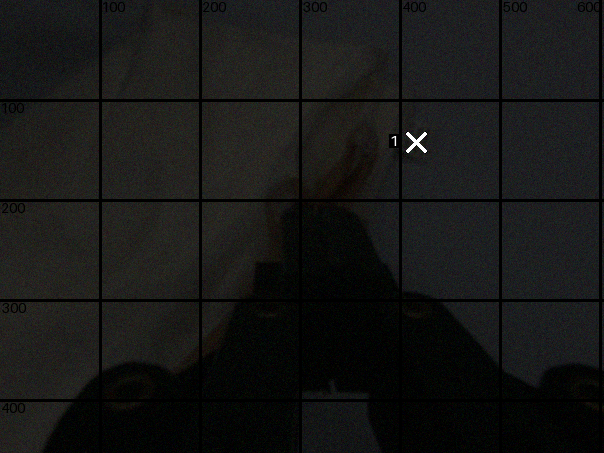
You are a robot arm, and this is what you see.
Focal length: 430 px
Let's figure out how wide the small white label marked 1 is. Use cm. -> roughly 1.3cm
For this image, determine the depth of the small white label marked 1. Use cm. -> roughly 17.1cm
